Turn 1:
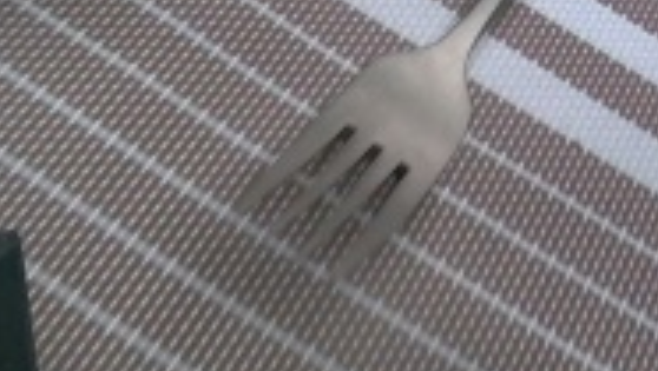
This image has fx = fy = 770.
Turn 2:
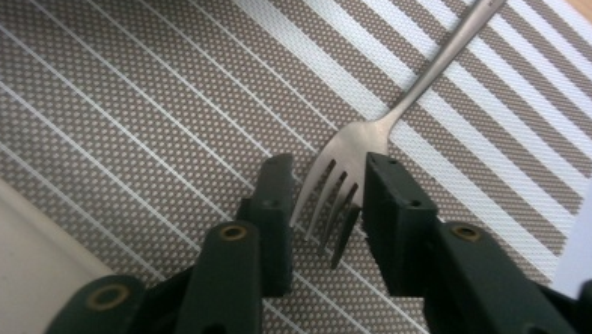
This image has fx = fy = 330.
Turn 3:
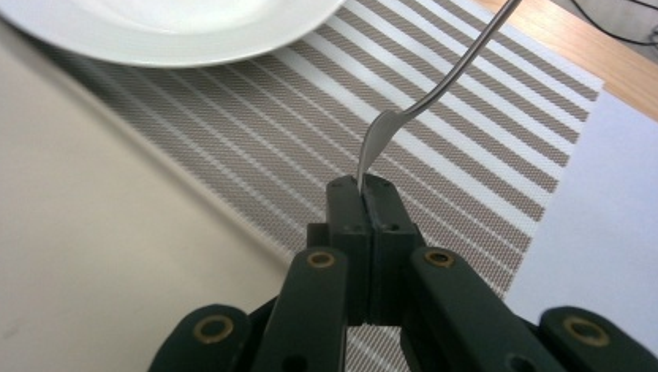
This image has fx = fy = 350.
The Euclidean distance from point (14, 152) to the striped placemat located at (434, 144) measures 8.5 inches.
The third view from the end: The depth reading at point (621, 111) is 5.9 inches.
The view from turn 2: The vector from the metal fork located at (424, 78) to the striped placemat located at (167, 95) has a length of 3.9 inches.
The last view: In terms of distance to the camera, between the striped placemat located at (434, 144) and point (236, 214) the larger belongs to the striped placemat located at (434, 144).
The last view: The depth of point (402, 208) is 3.7 inches.
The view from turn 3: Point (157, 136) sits 7.0 inches from the camera.
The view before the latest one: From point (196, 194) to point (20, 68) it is 2.5 inches.
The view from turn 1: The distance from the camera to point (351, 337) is 4.9 inches.
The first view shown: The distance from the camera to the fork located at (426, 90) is 5.6 inches.
